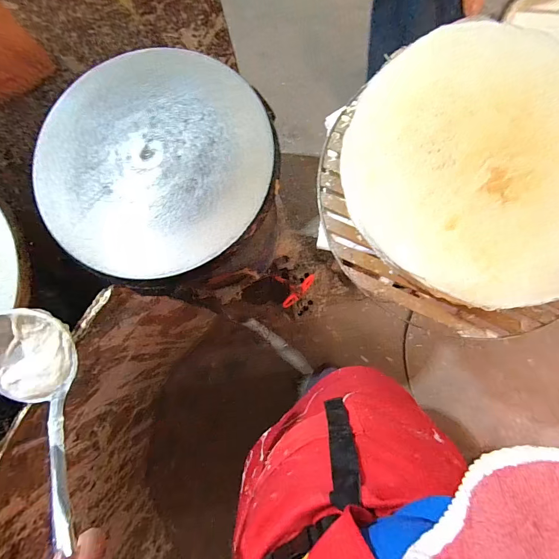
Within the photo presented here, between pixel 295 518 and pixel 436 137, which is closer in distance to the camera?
pixel 295 518

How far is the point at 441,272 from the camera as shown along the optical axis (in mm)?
434

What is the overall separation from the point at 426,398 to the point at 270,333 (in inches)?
25.24

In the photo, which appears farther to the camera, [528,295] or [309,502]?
[528,295]

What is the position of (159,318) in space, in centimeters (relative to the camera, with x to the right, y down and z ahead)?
(-31.6, 10.1, 89.8)

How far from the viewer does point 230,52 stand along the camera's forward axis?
898 mm

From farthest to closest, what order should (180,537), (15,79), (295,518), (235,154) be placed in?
(180,537) → (15,79) → (235,154) → (295,518)

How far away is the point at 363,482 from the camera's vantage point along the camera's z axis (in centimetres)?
35.8

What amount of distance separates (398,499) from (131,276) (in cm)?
44.2

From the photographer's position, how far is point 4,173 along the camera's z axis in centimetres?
82.4

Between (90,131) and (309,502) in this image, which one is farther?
(90,131)

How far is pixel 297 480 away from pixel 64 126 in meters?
0.619

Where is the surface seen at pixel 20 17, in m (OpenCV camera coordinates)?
(-0.456, -0.461, 0.598)

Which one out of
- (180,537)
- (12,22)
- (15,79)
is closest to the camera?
(12,22)

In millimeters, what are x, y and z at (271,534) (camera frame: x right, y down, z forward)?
(-8, 250, 338)

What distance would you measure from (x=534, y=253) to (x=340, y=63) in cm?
143.7

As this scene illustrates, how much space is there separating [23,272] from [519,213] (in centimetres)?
72.4

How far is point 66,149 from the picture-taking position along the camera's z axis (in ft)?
1.778

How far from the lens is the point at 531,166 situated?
44.2 centimetres

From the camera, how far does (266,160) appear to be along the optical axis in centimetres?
52.5

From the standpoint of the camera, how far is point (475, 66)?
0.464 metres

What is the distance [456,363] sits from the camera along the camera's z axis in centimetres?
130.3

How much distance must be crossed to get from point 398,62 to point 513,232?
10.97 inches
